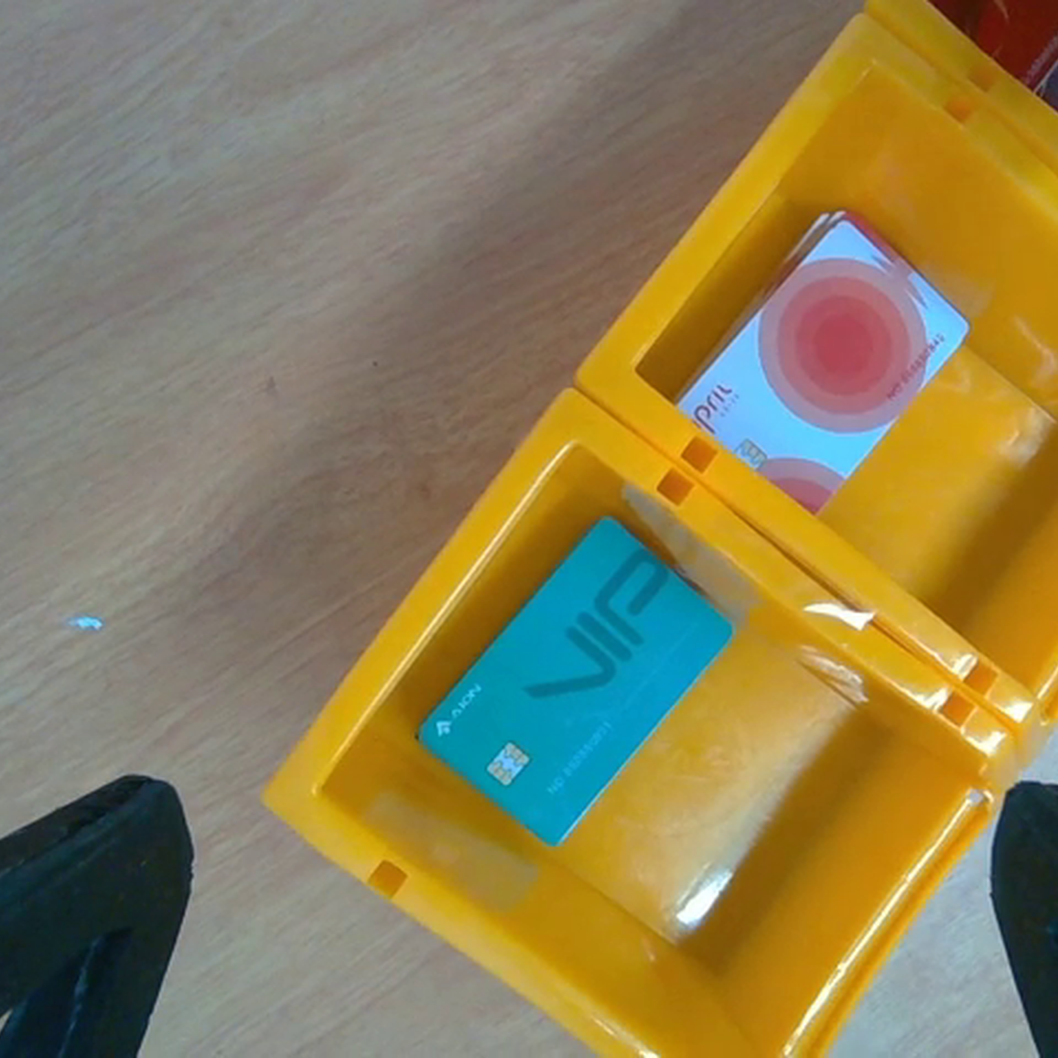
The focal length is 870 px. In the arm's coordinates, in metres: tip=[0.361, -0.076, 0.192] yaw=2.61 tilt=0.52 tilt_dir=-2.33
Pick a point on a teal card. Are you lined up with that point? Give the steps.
Teal card: pixel (613, 640)
Going straight down, the gripper lands at: (523, 665)
Error right in the image ~ 0.027 m
Error up in the image ~ 0.008 m
Image right, in the arm's axes = (cos(yaw), sin(yaw)) = (cos(2.61), sin(2.61)) = (-0.862, 0.507)
Image up, in the arm's axes = (-sin(yaw), cos(yaw)) = (-0.507, -0.862)
Move = error right * image right + error up * image up = 0.027 * (-0.862, 0.507) + 0.008 * (-0.507, -0.862) = (-0.027, 0.007) m
Target = tip + move = (0.361, -0.076) + (-0.027, 0.007) = (0.334, -0.069) m
Distance to move = sqrt((-0.027)**2 + 0.007**2) = 0.028 m
Lined up (within 0.02 m)? 0.028 >= 0.02, so no
